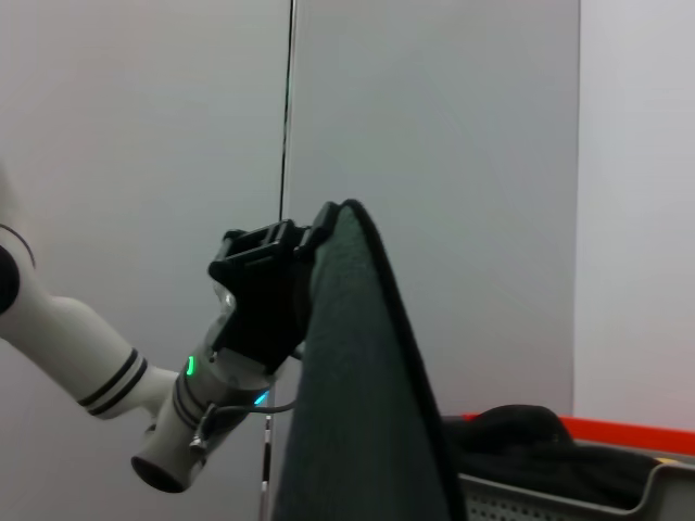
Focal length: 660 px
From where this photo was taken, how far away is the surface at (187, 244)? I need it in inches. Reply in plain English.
The surface at (187, 244) has a depth from the camera of 28.5 inches.
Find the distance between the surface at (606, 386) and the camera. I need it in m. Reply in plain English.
The surface at (606, 386) lies at roughly 0.804 metres from the camera.
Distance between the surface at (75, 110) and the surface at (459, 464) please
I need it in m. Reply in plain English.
The distance separating the surface at (75, 110) and the surface at (459, 464) is roughly 0.524 metres.
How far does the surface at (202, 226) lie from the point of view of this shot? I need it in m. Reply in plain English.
The distance from the camera to the surface at (202, 226) is 0.729 metres.
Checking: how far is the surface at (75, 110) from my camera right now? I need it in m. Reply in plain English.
The surface at (75, 110) appears at a camera distance of 0.697 metres.
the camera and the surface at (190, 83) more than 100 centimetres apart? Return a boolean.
false
